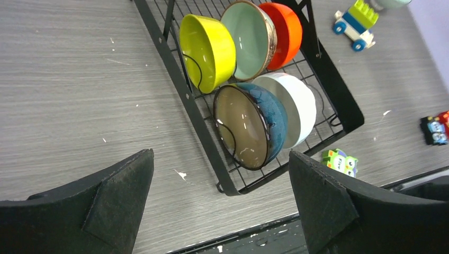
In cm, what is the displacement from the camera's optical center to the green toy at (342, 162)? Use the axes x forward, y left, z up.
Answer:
[42.5, -22.1, -6.4]
